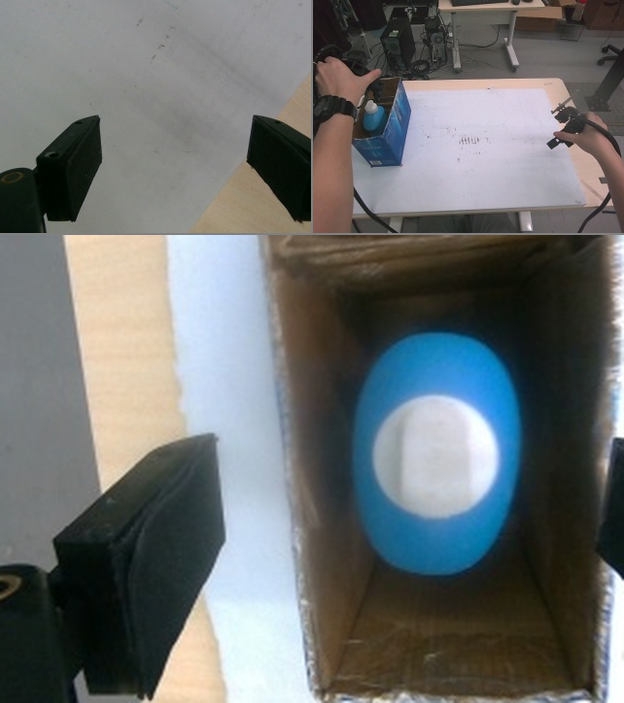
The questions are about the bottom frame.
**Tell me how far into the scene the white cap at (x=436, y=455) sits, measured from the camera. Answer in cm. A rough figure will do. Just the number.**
14

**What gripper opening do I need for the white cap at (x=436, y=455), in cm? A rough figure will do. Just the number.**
3

